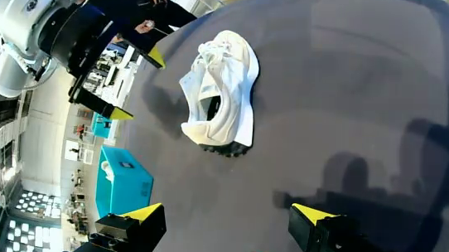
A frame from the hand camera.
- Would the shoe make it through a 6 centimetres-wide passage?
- no
